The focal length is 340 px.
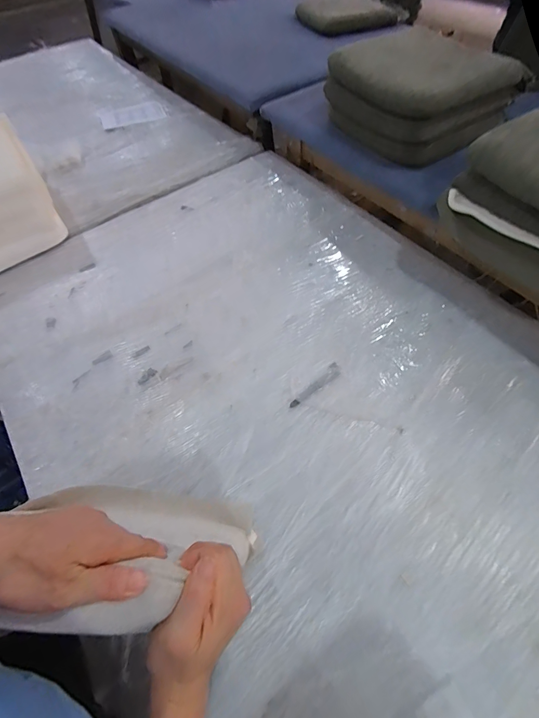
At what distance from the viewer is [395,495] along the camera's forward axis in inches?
26.71

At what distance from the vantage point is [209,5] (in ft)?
6.55

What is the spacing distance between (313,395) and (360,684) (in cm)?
49.6

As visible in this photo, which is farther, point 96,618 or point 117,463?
point 117,463

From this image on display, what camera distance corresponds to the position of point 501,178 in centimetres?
70.8

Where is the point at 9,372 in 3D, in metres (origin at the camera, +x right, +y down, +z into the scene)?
(-0.671, 0.035, 0.887)

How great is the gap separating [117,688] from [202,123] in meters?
1.87

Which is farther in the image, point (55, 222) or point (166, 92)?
point (166, 92)

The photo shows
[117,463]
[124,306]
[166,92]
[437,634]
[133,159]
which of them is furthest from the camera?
[166,92]

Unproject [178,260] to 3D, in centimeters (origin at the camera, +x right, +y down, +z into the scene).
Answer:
(-28.0, -30.3, 105.8)

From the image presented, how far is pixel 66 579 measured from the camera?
0.28m

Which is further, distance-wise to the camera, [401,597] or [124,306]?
[124,306]

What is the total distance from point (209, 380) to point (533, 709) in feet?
2.56

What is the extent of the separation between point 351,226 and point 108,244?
0.80 meters

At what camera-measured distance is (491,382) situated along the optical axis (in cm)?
78.3

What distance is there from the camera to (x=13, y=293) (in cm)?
103.5

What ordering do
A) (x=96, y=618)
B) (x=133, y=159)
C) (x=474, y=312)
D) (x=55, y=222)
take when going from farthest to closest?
1. (x=133, y=159)
2. (x=55, y=222)
3. (x=474, y=312)
4. (x=96, y=618)

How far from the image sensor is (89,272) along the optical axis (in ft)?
3.52

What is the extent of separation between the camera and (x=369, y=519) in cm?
66.1

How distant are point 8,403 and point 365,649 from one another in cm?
91.2

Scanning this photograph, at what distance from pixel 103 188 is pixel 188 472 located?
1165mm

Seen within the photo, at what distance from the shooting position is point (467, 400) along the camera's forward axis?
0.77 metres

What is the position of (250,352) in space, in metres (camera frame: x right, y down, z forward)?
(-0.047, -0.017, 0.873)
